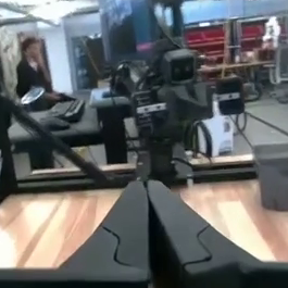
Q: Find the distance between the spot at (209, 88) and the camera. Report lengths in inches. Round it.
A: 24 inches.
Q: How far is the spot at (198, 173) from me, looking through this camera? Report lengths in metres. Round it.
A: 0.79 metres.
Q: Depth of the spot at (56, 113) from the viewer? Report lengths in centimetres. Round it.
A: 130 centimetres.
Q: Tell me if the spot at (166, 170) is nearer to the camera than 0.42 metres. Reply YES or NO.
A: NO.
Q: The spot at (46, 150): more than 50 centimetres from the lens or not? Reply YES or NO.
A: YES.
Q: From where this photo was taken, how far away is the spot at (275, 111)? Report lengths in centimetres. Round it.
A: 525 centimetres.
